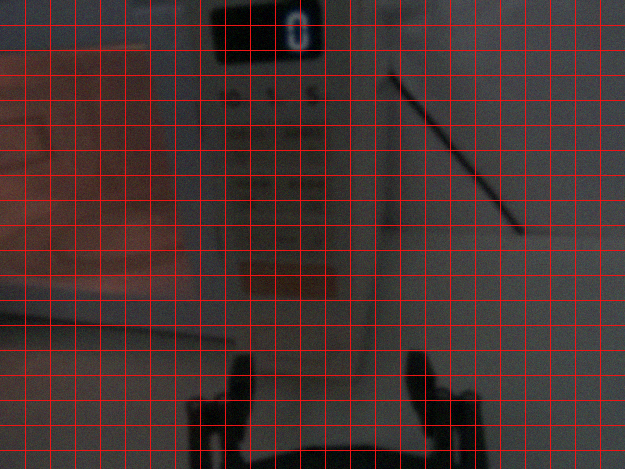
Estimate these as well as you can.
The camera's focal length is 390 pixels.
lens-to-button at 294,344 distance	25 centimeters
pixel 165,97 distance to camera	20 centimeters
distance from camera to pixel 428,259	43 centimeters
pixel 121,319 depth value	29 centimeters
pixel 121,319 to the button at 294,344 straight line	14 centimeters
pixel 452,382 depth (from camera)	27 centimeters
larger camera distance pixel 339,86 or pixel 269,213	pixel 269,213
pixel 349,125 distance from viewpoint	19 centimeters
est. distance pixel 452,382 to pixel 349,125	19 centimeters
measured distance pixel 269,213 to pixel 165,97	8 centimeters
